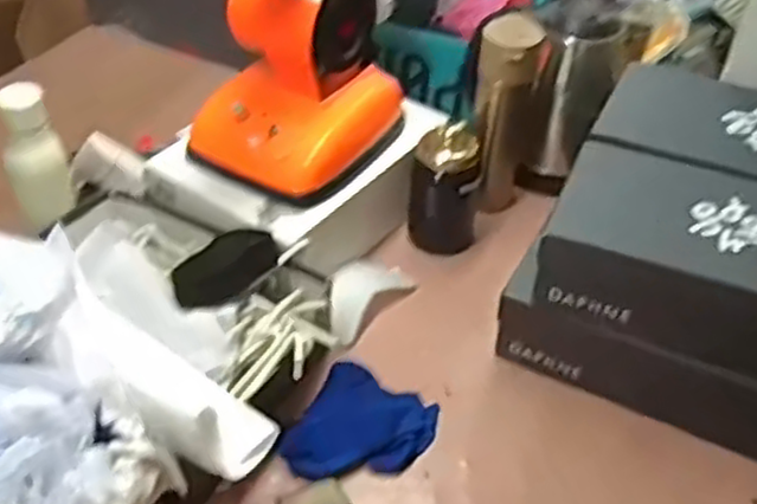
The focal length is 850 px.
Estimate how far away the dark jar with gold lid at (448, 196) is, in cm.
98.3
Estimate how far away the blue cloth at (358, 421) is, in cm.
81.1
